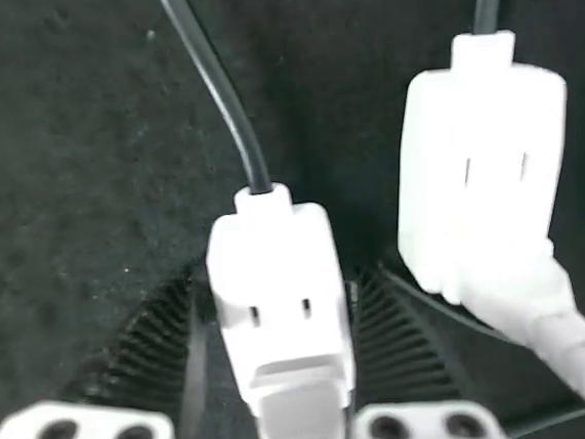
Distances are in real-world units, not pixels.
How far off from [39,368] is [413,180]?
0.139 metres

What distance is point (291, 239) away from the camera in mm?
103

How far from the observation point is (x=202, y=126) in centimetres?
11.5

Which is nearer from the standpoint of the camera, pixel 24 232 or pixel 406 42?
pixel 406 42

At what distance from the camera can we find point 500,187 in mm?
100

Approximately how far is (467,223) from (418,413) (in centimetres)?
4.5

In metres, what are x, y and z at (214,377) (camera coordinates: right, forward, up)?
(-0.026, 0.157, -0.053)

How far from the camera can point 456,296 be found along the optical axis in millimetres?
111

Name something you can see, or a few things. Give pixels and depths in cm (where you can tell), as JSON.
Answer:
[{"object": "larger white outlet block", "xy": [479, 164], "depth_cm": 9.7}, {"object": "white plug", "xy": [275, 275], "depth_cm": 10.4}, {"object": "black cable", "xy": [209, 81]}]

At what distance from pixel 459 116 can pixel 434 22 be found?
2.3cm

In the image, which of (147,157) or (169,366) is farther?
(147,157)

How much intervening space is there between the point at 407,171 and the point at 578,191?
46 mm

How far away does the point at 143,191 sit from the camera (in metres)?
0.125

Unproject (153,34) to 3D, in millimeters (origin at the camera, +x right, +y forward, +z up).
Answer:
(-32, 105, 42)

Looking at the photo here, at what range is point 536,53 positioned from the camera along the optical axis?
104 millimetres

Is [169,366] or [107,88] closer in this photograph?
[169,366]

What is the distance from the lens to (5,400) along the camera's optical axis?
16.9cm

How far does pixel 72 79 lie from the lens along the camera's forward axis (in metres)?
0.111
